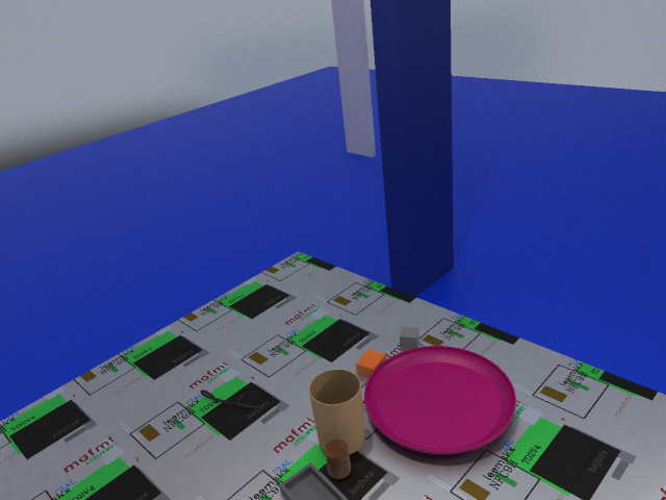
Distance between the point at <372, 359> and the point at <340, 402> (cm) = 13.9
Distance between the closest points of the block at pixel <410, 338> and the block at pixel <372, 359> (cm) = 4.3
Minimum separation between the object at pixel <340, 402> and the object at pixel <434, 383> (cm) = 1.1
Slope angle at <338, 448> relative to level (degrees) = 0
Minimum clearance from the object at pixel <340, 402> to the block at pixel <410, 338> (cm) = 20.1
